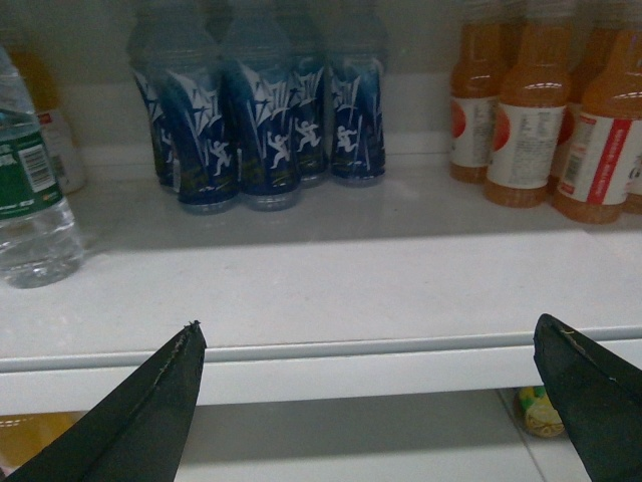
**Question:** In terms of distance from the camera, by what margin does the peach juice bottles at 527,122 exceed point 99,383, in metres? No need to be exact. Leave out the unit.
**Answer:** 0.13

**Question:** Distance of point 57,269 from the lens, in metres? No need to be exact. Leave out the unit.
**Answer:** 0.33

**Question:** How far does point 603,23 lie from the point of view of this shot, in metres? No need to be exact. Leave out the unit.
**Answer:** 0.37

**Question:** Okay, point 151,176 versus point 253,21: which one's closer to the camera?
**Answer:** point 253,21

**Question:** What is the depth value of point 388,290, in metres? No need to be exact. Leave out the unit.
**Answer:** 0.31

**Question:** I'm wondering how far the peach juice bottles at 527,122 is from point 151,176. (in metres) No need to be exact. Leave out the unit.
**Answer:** 0.45

